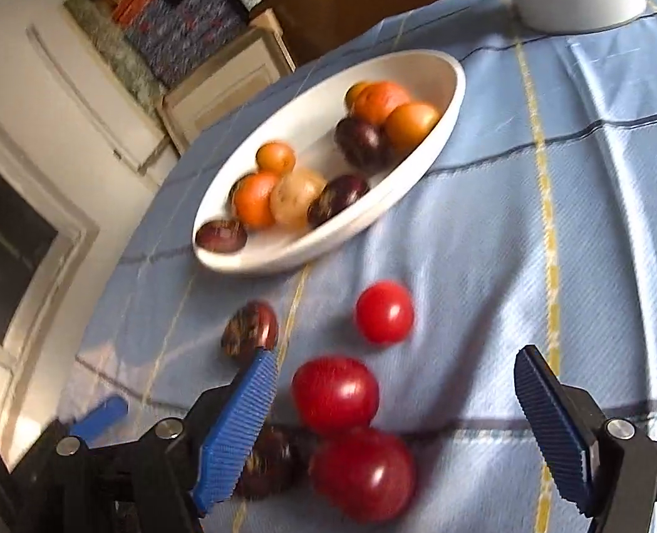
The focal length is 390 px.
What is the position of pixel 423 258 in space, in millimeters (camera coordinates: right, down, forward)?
(51, -4, 206)

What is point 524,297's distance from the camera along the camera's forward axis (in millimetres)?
156

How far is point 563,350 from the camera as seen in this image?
132mm

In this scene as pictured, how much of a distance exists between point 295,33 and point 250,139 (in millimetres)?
930

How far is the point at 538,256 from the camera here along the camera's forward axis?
0.534 ft

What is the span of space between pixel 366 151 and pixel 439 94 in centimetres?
8.8

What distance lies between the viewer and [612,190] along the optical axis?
0.15 metres

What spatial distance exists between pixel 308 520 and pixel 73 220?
58.30 inches

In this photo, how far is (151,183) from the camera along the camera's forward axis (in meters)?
1.47

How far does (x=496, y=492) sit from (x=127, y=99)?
1731 millimetres

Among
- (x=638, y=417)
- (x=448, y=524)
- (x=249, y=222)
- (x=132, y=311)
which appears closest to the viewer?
(x=638, y=417)

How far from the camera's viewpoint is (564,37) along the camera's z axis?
0.25 meters

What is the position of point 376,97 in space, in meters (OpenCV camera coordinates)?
(0.031, -0.122, 0.260)

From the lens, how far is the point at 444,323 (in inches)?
6.91

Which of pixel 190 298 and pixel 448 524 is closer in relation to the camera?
pixel 448 524

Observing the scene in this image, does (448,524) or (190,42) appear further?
(190,42)

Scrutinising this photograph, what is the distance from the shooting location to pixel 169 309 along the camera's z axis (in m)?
0.36
